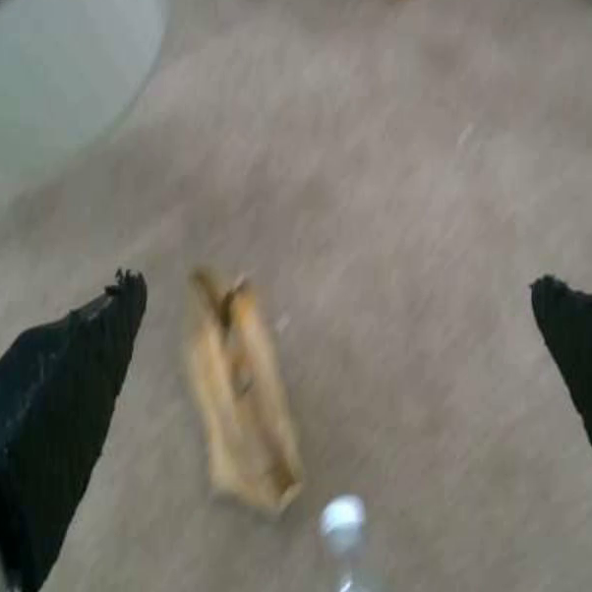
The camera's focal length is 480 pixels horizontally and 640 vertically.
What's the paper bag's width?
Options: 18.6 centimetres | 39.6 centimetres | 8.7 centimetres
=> 8.7 centimetres
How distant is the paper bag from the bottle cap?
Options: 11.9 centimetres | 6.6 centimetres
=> 11.9 centimetres
